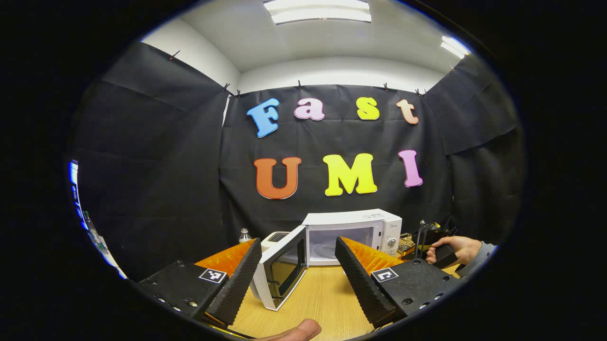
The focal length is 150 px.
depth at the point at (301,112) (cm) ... 107
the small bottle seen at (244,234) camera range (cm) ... 57
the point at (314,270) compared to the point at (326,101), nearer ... point at (314,270)
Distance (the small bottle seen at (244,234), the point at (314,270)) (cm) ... 35
